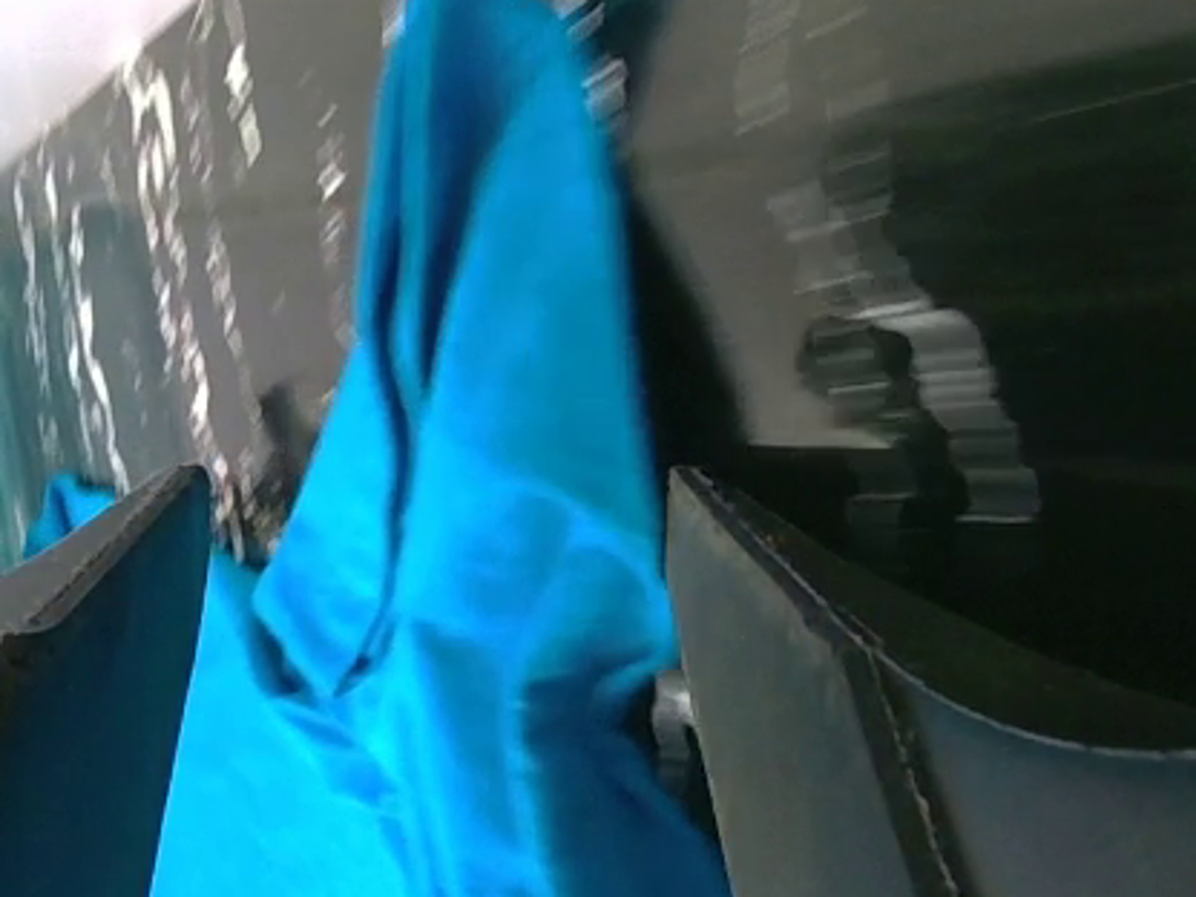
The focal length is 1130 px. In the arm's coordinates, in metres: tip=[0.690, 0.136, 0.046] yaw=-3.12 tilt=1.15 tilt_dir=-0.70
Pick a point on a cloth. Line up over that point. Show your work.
Cloth: at (421, 820)
Where the gripper would land: (541, 461)
Gap right in the picture: about -0.036 m
Gap up in the picture: about -0.079 m
Picture right, in the arm's axes = (cos(yaw), sin(yaw)) = (cos(-3.12), sin(-3.12)) = (-1.000, -0.022)
Picture up, in the arm's axes = (-sin(yaw), cos(yaw)) = (0.022, -1.000)
Move = gap right * picture right + gap up * picture up = -0.036 * (-1.000, -0.022) + (-0.079) * (0.022, -1.000) = (0.034, 0.080) m
Goal = tip + move = (0.690, 0.136) + (0.034, 0.080) = (0.724, 0.216) m
Distance to move = sqrt(0.034^2 + 0.080^2) = 0.087 m
Lined up already (within 0.02 m)? 0.087 >= 0.02, so no
